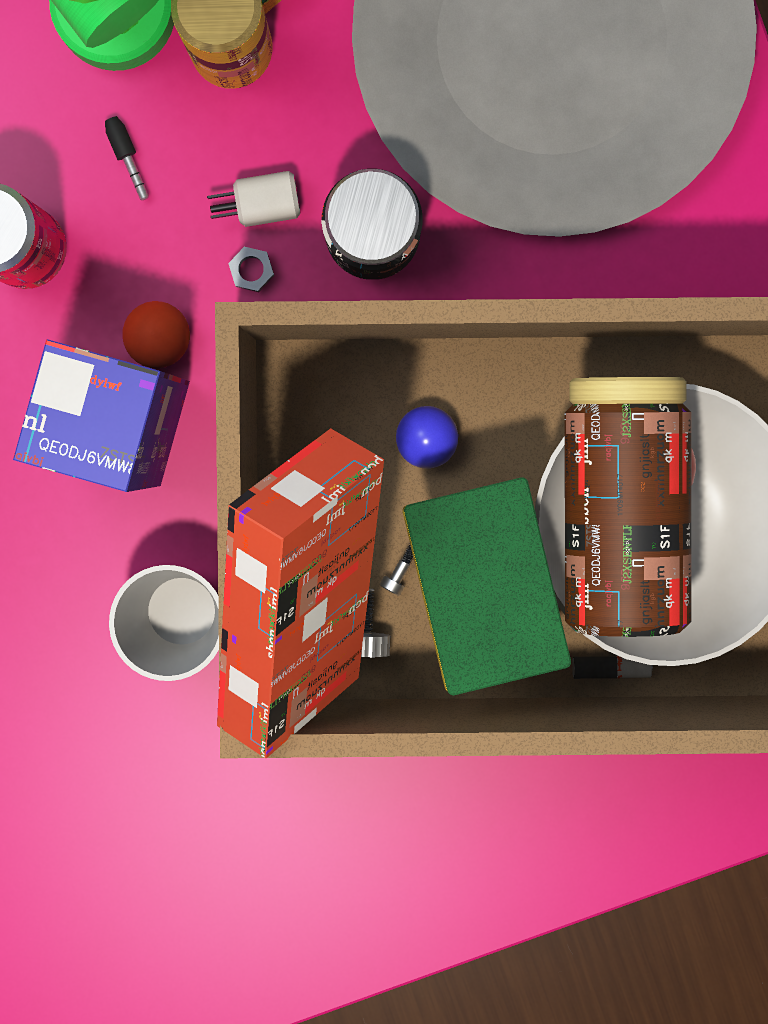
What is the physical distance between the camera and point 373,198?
1281 mm

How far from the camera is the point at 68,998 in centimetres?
139.9

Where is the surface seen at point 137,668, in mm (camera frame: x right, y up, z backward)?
(-149, -95, -1294)

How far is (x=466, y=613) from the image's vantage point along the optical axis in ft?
4.098

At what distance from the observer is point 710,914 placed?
2.223 meters

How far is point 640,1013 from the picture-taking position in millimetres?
2226

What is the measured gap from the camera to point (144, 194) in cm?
137.3

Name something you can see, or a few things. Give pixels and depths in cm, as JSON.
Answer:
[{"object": "cup", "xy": [165, 623], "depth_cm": 138.7}]

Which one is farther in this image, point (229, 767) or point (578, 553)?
point (229, 767)

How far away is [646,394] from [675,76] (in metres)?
0.270

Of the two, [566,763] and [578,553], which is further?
[566,763]

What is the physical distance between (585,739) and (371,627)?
0.213m

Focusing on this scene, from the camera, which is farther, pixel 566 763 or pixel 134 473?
pixel 566 763

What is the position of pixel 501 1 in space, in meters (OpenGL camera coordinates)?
(0.075, 0.328, -1.375)

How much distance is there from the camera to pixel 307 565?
113.4 centimetres

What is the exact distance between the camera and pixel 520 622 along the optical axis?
1.250 metres

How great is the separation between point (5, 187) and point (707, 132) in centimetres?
44.4

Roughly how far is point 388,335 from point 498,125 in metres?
0.159
